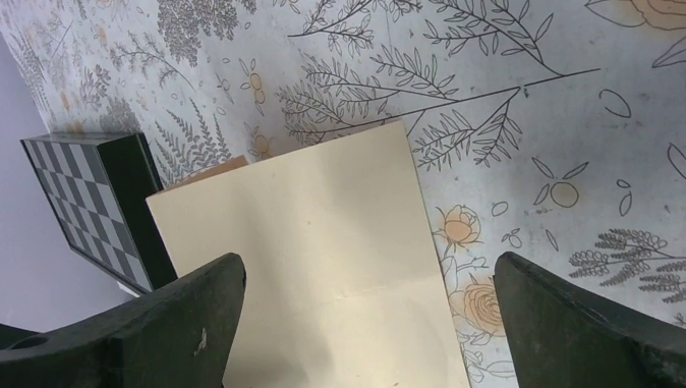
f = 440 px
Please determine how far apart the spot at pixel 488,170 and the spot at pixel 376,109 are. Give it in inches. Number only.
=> 2.2
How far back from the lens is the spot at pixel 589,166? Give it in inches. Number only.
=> 5.3
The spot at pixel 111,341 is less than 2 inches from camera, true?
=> no
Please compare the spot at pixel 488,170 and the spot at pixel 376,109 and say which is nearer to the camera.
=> spot at pixel 488,170
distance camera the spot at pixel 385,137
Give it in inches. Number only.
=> 7.2
